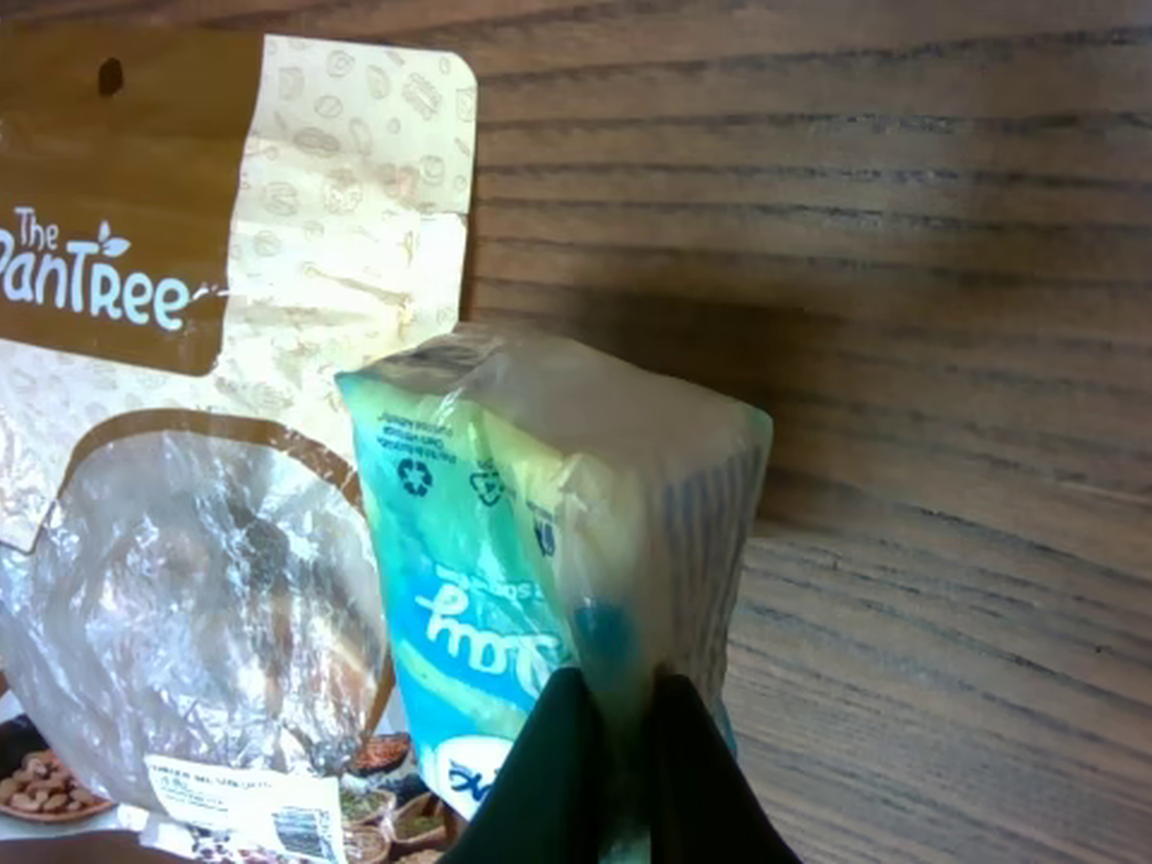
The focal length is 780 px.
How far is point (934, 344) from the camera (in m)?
0.123
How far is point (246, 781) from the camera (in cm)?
19.4
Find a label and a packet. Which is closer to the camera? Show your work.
Label: at (274, 807), depth ≈ 19.8 cm
Packet: at (562, 469), depth ≈ 8.1 cm
Depths: 8.1 < 19.8
Closer: packet
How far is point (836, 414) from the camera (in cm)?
13.4
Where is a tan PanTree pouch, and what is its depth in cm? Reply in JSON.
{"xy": [183, 193], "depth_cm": 14.8}
